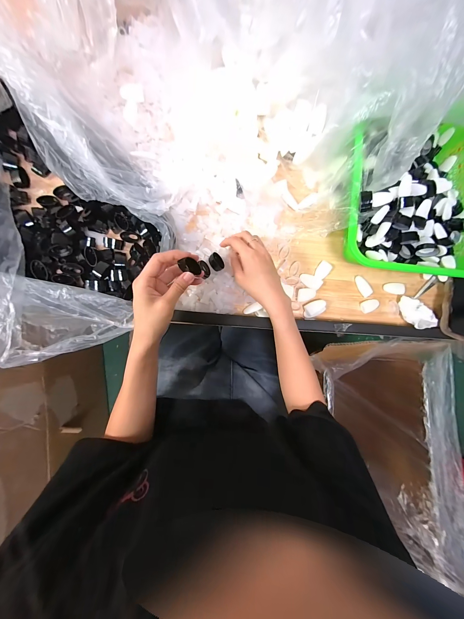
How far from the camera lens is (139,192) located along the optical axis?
0.38 metres

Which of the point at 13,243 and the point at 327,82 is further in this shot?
the point at 327,82

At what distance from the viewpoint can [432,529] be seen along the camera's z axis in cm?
52.9

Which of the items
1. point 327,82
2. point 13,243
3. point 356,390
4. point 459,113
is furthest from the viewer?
point 356,390

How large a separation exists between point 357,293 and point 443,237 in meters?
0.18

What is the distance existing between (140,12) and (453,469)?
4.050 feet

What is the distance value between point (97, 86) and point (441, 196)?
0.68 metres

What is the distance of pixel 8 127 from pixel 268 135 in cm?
47.8

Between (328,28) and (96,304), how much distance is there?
52.7cm

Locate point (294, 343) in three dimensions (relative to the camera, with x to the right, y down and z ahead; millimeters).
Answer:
(105, 58, 391)

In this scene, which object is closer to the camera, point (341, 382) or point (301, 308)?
point (301, 308)

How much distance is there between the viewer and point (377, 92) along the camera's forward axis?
38.1 cm

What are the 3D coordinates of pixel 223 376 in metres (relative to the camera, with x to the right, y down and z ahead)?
(-0.018, 0.142, 0.487)

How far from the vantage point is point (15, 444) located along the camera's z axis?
19.56 inches

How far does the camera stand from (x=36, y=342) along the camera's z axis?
0.39 meters

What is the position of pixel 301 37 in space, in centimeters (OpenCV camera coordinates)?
(10.2, -40.0, 34.0)

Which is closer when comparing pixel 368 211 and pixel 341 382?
pixel 368 211

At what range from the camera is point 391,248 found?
0.44m

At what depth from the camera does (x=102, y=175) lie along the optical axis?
1.171 ft

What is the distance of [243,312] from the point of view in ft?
1.47

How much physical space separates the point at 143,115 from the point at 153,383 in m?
0.50

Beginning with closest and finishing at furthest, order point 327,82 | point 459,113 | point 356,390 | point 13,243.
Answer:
point 13,243, point 327,82, point 459,113, point 356,390

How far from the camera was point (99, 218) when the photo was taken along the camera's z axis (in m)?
0.40
